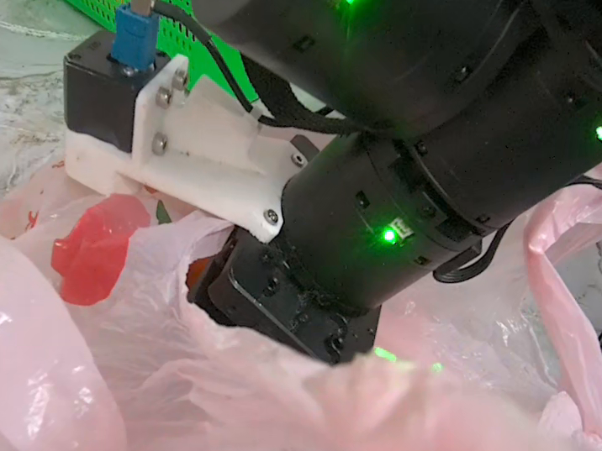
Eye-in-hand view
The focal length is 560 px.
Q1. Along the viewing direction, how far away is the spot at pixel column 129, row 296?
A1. 6.8 in or so.

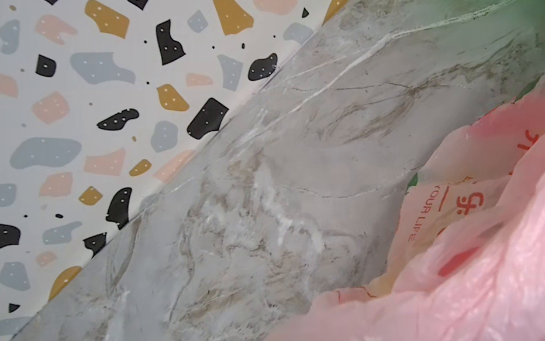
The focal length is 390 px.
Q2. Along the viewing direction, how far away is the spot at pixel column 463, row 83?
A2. 13.7 in or so.

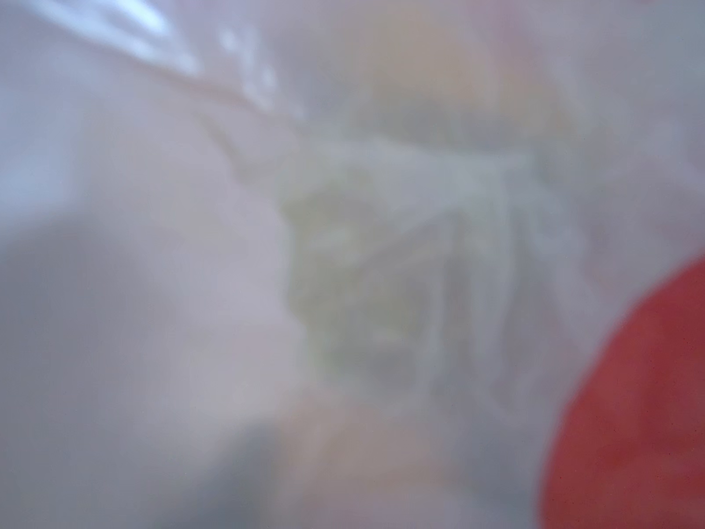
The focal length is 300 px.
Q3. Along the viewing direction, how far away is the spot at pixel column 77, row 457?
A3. 5.7 in or so.

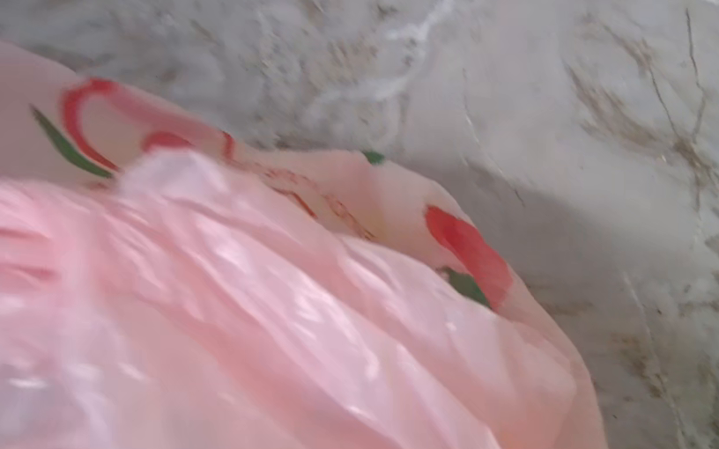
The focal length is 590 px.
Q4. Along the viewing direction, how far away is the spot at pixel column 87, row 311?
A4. 5.5 in or so.

